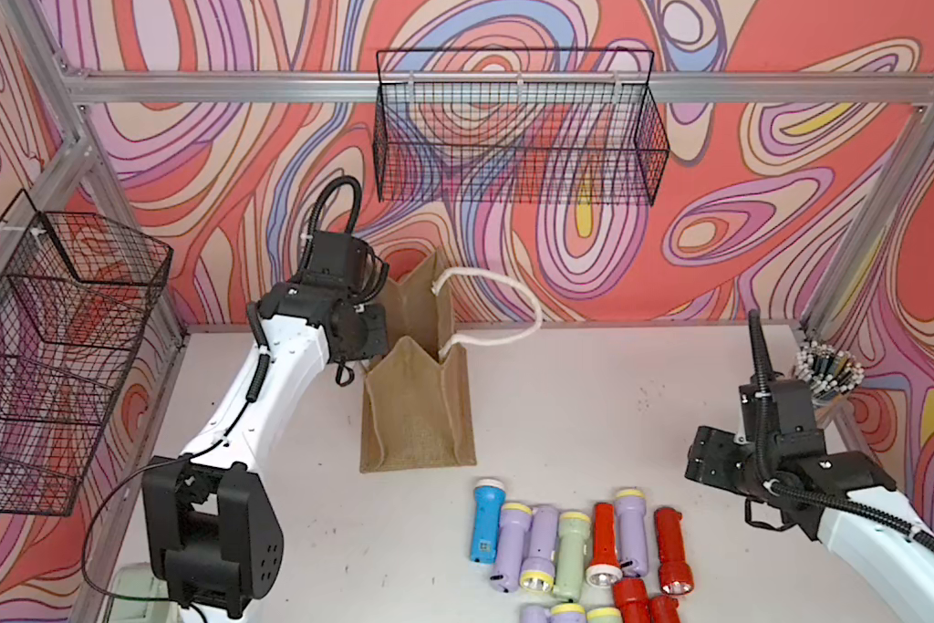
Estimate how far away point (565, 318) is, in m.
1.258
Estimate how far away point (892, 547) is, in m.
0.516
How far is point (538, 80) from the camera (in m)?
0.893
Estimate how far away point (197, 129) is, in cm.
96.8
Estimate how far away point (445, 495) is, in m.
1.019
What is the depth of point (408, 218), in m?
1.099
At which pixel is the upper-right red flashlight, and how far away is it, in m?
(677, 579), 0.891 m
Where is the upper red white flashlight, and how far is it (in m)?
(604, 571), 0.897 m
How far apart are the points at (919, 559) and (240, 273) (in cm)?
105.0
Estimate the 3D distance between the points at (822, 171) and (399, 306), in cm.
68.5
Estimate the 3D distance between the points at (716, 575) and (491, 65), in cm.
76.3
